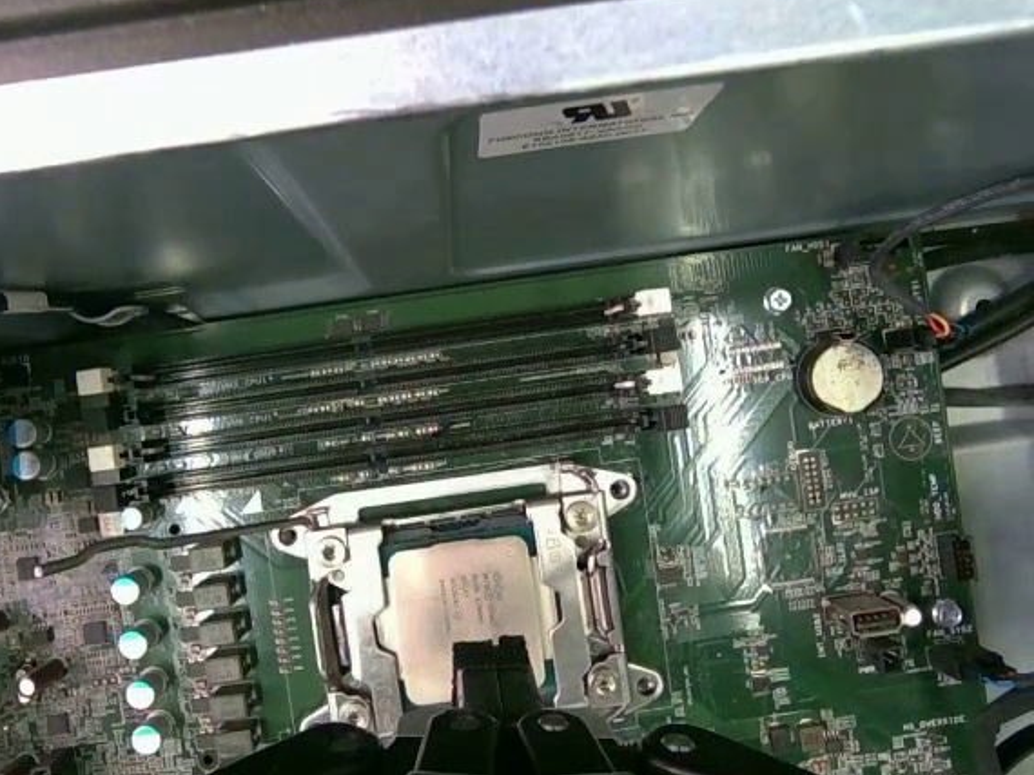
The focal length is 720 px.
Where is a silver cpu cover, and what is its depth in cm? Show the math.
Pixel: (390, 623)
Edges: (313, 624), (613, 586)
Span in the image = sqrt((613 - 313)^2 + (624 - 586)^2) = 302 px
True span: about 8.3 cm
Distance = focal length * true span / span in the image = 720 * 8.3 / 302 = 19.8 cm
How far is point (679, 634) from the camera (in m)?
0.203
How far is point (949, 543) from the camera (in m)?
0.199
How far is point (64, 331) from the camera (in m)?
0.192
